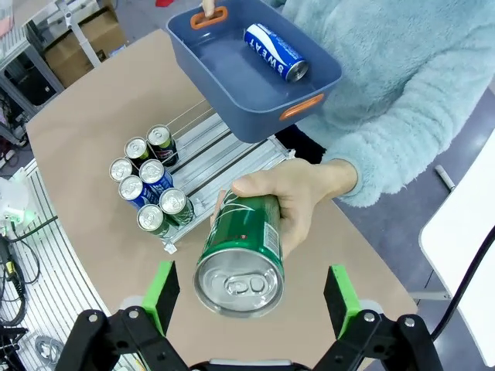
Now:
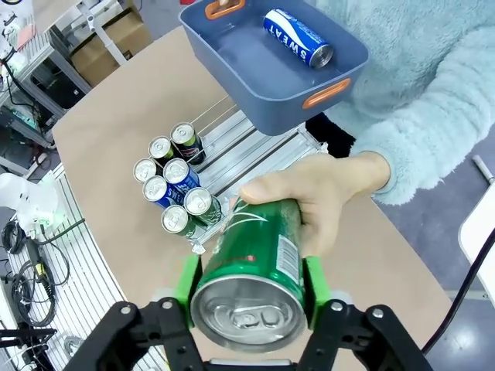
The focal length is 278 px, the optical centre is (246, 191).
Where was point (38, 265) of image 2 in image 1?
[8, 263]
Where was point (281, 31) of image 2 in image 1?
[261, 45]
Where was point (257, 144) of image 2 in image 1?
[228, 149]
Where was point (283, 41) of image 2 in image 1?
[262, 54]
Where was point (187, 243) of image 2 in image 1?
[160, 242]
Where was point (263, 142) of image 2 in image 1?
[234, 148]
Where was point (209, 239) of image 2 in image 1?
[180, 239]
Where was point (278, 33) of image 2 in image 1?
[258, 47]
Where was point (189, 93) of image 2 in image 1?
[164, 96]
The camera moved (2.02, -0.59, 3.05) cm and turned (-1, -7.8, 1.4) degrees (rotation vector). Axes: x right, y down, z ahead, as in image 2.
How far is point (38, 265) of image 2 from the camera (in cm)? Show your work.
Match in image 1: (8, 263)
Lens distortion: too large to triangulate
Estimated depth ~ 75.5 cm
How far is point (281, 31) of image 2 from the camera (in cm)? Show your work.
Match in image 1: (261, 45)
Lens distortion: too large to triangulate
Estimated depth ~ 41.4 cm
